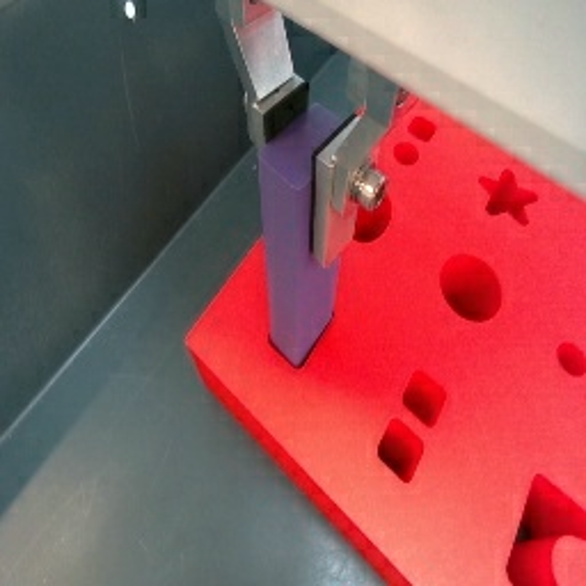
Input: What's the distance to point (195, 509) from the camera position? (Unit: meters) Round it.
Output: 0.21 metres
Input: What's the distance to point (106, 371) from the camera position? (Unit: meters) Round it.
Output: 0.25 metres
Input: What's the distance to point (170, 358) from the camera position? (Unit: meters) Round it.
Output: 0.25 metres
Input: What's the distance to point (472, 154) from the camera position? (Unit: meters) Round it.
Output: 0.25 metres
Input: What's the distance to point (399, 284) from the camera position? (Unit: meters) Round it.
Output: 0.21 metres
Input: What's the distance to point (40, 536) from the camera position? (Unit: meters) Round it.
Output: 0.21 metres
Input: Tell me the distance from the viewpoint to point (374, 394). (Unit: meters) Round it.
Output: 0.18 metres
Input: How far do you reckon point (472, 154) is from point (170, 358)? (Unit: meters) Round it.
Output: 0.24 metres
